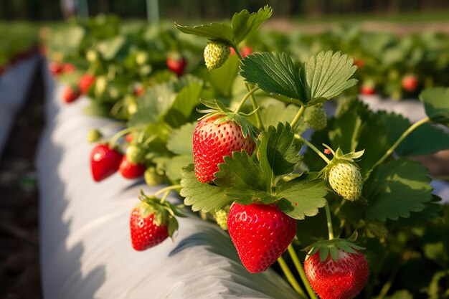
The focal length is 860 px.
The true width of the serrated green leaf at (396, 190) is 5 centimetres.
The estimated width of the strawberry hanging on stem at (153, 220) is 3 centimetres.
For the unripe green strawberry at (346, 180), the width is 2 centimetres.
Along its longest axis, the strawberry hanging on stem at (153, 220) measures 5 centimetres.
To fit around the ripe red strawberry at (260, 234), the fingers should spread 4 centimetres.
